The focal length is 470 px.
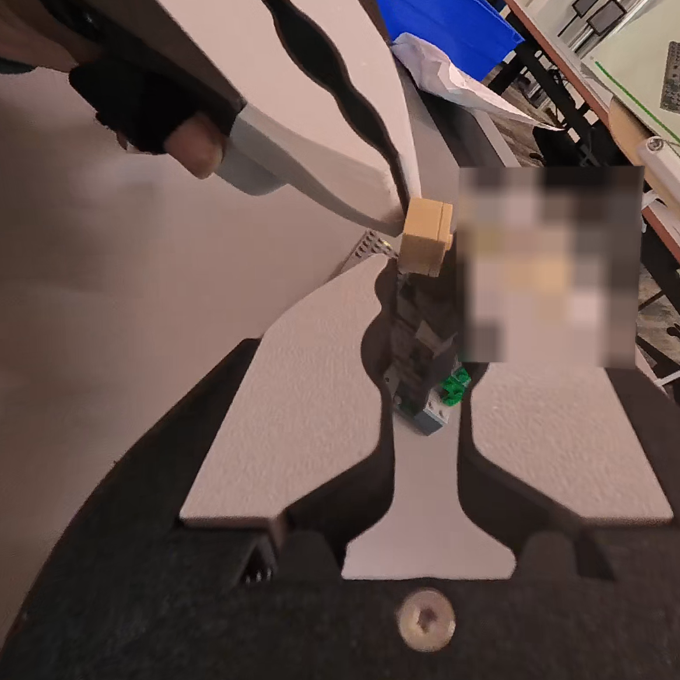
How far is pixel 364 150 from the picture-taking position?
0.420ft

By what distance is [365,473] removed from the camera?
7.2cm

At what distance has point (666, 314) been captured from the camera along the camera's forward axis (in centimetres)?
316.5

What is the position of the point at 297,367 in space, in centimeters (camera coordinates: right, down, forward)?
(-0.7, 0.4, 9.2)

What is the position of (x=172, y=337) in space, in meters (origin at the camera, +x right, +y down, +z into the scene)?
(-0.069, -0.004, 0.226)

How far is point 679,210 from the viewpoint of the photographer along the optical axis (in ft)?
1.081

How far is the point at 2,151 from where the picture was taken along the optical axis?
0.753ft

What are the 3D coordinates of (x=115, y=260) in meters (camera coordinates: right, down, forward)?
(-0.096, -0.038, 0.231)

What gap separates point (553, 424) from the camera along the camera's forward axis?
0.239 ft

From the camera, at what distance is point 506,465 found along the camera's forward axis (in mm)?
69

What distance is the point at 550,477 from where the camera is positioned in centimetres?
6.6

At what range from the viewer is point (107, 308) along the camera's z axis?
0.218 m
